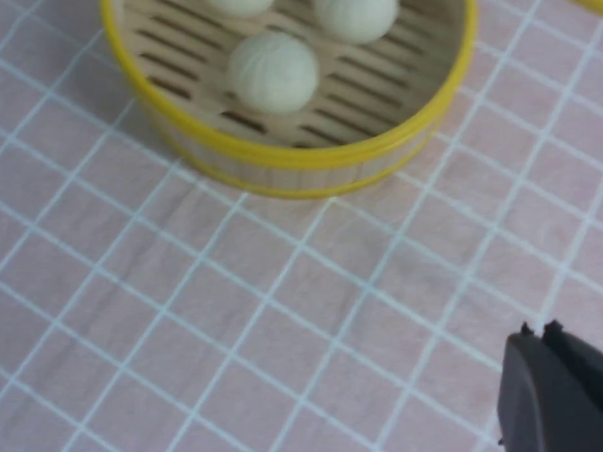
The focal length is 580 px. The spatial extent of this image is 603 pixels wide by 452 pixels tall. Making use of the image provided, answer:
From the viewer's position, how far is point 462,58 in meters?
0.356

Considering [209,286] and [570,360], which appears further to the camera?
[209,286]

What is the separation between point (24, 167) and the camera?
16.03 inches

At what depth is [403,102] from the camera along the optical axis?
0.391m

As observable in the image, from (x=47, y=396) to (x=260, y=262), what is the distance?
0.151m

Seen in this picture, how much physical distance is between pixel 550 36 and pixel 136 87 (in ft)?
1.012

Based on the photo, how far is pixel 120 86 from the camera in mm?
429

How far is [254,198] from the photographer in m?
0.397

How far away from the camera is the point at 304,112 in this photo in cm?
38.7

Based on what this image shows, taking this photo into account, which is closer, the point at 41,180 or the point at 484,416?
the point at 484,416

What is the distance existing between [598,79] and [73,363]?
0.415 metres

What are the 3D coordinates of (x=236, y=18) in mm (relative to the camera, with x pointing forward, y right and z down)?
(401, -44, -142)

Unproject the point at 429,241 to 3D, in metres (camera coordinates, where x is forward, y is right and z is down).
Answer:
(0.386, 0.085, 0.010)

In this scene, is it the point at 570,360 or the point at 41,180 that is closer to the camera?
the point at 570,360

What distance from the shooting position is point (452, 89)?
0.355 metres

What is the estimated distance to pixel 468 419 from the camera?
0.343 meters

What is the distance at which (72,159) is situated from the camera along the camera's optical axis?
409 mm

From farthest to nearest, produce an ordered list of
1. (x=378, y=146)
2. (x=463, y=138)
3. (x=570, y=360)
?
1. (x=463, y=138)
2. (x=378, y=146)
3. (x=570, y=360)

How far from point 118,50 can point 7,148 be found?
12.0 cm

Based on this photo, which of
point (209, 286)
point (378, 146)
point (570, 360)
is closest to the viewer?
point (570, 360)

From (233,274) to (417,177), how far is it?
0.469ft

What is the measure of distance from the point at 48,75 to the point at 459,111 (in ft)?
0.987

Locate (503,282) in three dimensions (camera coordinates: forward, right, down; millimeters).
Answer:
(375, 131, 36)
